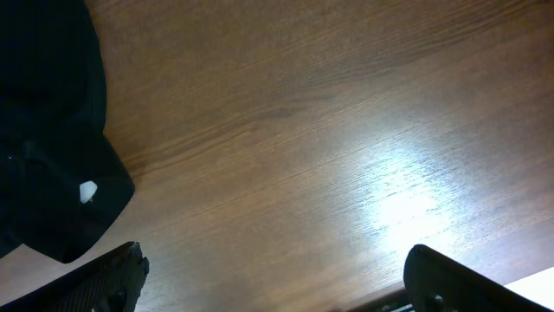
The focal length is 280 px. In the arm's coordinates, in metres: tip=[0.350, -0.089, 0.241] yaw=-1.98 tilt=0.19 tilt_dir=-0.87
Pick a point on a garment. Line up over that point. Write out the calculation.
Garment: pixel (58, 155)
Going straight down, the gripper lands at: (258, 131)
Offset right in the image ≈ -0.224 m
Offset up in the image ≈ -0.021 m
Image right, in the arm's axes = (cos(yaw), sin(yaw)) = (cos(-1.98), sin(-1.98)) = (-0.398, -0.917)
Image up, in the arm's axes = (-sin(yaw), cos(yaw)) = (0.917, -0.398)
Move = offset right * image right + offset up * image up = -0.224 * (-0.398, -0.917) + (-0.021) * (0.917, -0.398) = (0.070, 0.214) m
Goal = tip + move = (0.350, -0.089) + (0.070, 0.214) = (0.420, 0.125) m
Distance to move = sqrt(0.070^2 + 0.214^2) = 0.225 m
Lined up before the move (within 0.02 m)? 0.225 >= 0.02, so no
